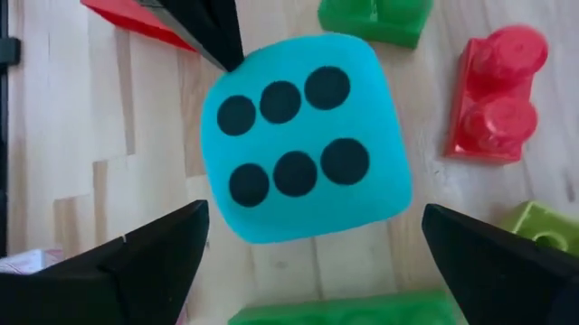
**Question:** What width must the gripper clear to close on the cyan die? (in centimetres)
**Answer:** ~7.6 cm

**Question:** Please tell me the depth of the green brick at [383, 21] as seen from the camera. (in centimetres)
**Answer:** ~16.7 cm

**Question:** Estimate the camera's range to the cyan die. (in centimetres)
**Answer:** ~10.8 cm

